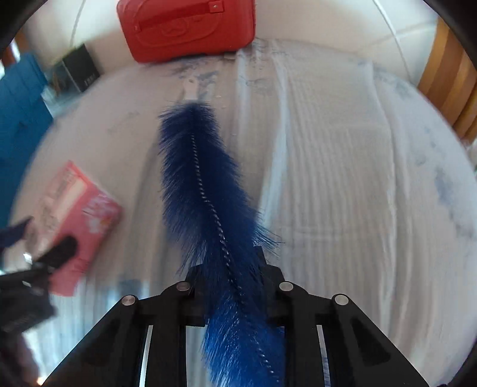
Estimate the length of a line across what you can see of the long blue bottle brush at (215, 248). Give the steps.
True size ≈ 5.2 cm
Opposite edges: (184, 258), (265, 234)
Size in the image = sqrt((265 - 184)^2 + (258 - 234)^2) = 84 px
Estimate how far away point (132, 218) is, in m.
0.121
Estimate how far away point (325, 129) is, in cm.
14.4
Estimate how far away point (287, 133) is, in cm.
14.4
